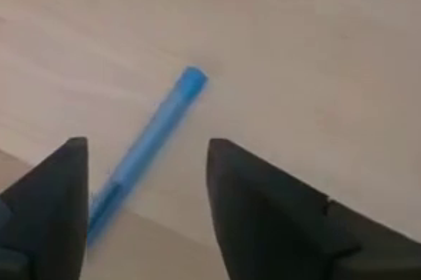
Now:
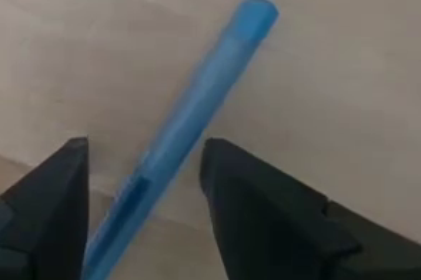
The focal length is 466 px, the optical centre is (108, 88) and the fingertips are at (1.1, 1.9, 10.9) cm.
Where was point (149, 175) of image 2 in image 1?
[121, 181]
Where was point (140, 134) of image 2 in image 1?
[118, 152]
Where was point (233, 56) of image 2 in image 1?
[178, 102]
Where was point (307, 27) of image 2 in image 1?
[227, 89]
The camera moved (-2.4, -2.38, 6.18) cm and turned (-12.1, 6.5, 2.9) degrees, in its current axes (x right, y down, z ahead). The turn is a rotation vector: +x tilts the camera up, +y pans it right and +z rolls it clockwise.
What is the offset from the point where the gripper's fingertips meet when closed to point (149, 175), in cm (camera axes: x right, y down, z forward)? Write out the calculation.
In image 1: (121, 181)
Lens distortion: small
Without the rotation = (121, 181) rotated by (12.1, -6.5, -2.9) degrees = (70, 82)
Parallax in y = 82 - 175 = -93 px
Pixels from centre = 82 - 88 = -6 px
Depth = (focal length × move down - pixels from centre × move ahead) / parallax = (466 × (-2.38) - (-6) × 6.18) / (-93) = (-1109.08 - (-37.08)) / (-93) = -1072 / (-93) = 11.5 cm
Right of the camera = (x - centre x) × depth / focal length = (149 - 108) × 11.5 / 466 = 1.0 cm
Down from the camera = (y - centre y) × depth / focal length = (175 - 88) × 11.5 / 466 = 2.1 cm
From the fingertips = (right, down, depth) - fingertips = (1.0, 2.1, 11.5) - (1.1, 1.9, 10.9) = (-0.1, 0.2, 0.6) cm
Between the fingers? yes
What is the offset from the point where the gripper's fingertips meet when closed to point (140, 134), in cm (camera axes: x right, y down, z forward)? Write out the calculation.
In image 1: (118, 152)
Lens distortion: small
Without the rotation = (118, 152) rotated by (12.1, -6.5, -2.9) degrees = (66, 54)
Parallax in y = 54 - 134 = -80 px
Pixels from centre = 54 - 88 = -34 px
Depth = (focal length × move down - pixels from centre × move ahead) / parallax = (466 × (-2.38) - (-34) × 6.18) / (-80) = (-1109.08 - (-210.12)) / (-80) = -898.96 / (-80) = 11.2 cm
Right of the camera = (x - centre x) × depth / focal length = (140 - 108) × 11.2 / 466 = 0.8 cm
Down from the camera = (y - centre y) × depth / focal length = (134 - 88) × 11.2 / 466 = 1.1 cm
From the fingertips = (right, down, depth) - fingertips = (0.8, 1.1, 11.2) - (1.1, 1.9, 10.9) = (-0.3, -0.8, 0.3) cm
Between the fingers? maybe
